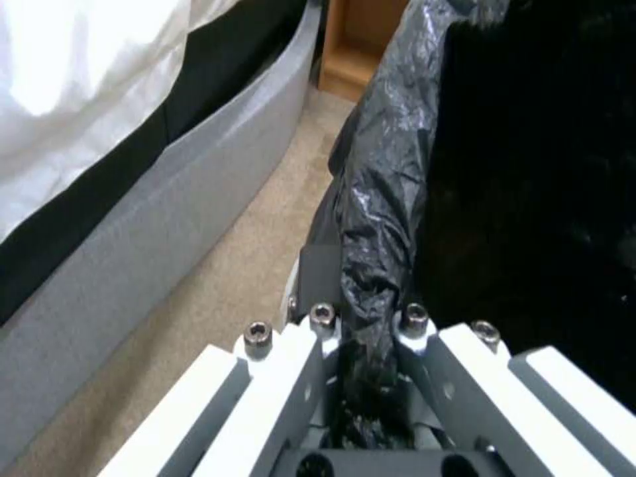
- quick check: the point at (16, 307) or the point at (117, 274) closer to cam?
- The point at (16, 307)
- Which is further off, the point at (150, 281) or the point at (38, 309)?
- The point at (150, 281)
- From the point at (207, 253), how far is the point at (16, 307)? Give it in mm.
- 331 mm
